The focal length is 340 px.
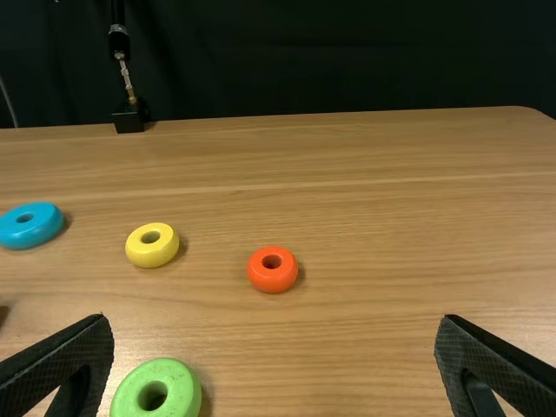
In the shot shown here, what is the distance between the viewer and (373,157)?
0.47 m

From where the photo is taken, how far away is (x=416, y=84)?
0.64m

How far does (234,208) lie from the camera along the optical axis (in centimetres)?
38.4

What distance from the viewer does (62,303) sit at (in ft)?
0.93

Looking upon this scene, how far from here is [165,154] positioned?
49.8 centimetres

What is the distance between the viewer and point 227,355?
0.24 m

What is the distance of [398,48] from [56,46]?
63.4cm

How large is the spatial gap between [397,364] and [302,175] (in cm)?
25.8

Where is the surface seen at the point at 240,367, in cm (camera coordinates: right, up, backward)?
(-2.2, -11.0, -23.4)

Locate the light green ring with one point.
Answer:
(157,389)

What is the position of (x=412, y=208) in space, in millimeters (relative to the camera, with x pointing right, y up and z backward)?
(154, 2, -371)

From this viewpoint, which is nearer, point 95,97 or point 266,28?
point 266,28

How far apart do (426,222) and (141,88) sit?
57.9 cm

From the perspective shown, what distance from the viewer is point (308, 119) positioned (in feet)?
1.91

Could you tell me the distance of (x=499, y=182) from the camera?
16.00 inches

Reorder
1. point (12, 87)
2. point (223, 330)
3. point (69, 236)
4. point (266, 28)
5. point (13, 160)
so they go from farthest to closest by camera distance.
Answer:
point (12, 87) > point (266, 28) > point (13, 160) > point (69, 236) > point (223, 330)

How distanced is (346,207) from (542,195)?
0.23m

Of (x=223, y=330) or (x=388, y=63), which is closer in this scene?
(x=223, y=330)
